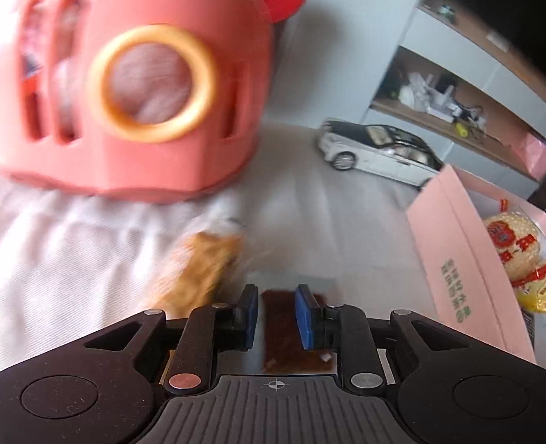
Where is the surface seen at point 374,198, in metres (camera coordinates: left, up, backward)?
(-0.092, 0.021, -0.270)

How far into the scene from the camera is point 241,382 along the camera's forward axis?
0.062 meters

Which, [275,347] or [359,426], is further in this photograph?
[275,347]

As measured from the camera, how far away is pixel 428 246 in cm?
22.9

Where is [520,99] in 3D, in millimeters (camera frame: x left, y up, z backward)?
(-1428, 702, -1247)

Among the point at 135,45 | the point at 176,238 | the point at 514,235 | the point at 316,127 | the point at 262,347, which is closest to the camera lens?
the point at 135,45

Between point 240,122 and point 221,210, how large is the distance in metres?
0.059

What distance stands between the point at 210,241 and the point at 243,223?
5.3 centimetres

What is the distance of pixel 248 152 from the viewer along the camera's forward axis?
21.4 cm

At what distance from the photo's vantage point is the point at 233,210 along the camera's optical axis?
8.16 inches

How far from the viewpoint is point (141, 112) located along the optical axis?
0.135 m

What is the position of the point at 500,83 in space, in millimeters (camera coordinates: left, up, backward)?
(-1216, 731, -1189)

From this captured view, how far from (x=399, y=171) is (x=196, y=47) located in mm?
236

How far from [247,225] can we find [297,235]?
0.119ft

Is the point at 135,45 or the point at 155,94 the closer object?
the point at 135,45

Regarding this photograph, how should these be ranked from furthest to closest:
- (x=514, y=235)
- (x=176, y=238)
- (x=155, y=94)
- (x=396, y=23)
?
(x=396, y=23) → (x=514, y=235) → (x=176, y=238) → (x=155, y=94)

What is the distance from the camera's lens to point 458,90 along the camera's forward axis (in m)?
1.539

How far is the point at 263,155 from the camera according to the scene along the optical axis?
259 mm

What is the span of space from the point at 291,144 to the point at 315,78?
42.83 inches

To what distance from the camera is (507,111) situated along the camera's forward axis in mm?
1566

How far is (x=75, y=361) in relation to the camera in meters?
0.060

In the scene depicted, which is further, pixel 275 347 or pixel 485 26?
pixel 485 26
